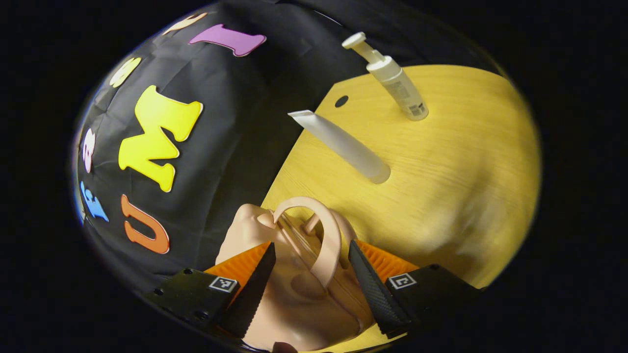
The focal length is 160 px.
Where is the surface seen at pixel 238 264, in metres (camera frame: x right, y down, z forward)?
(-0.055, 0.071, 0.088)

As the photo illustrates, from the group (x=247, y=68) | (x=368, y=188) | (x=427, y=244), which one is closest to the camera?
(x=427, y=244)

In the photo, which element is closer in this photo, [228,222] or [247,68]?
[247,68]

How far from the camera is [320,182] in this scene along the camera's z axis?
347mm

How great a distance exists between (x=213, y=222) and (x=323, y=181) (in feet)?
1.486

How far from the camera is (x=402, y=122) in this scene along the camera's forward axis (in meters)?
0.231

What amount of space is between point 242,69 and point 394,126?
0.486m

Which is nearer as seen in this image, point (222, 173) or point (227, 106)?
point (227, 106)

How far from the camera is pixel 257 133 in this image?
0.454 m

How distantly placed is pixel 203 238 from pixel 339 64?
96.0cm

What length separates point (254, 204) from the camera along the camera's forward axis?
0.534 m

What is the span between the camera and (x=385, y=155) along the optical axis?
239 millimetres

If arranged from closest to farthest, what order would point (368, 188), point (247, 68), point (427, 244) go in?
point (427, 244) < point (368, 188) < point (247, 68)

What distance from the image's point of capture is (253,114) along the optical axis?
42.4 cm

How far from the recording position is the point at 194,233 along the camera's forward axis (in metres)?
0.445

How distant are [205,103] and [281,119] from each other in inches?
10.53

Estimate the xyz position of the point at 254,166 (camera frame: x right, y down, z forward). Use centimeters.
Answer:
(-19.4, -4.3, 49.0)

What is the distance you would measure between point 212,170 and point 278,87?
376 mm

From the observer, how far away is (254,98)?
0.406 metres

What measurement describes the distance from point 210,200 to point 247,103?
1.271ft

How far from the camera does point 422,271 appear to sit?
2.39 inches

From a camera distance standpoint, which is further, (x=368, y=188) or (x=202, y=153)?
(x=202, y=153)

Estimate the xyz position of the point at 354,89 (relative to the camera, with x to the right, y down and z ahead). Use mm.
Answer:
(127, -307, 390)
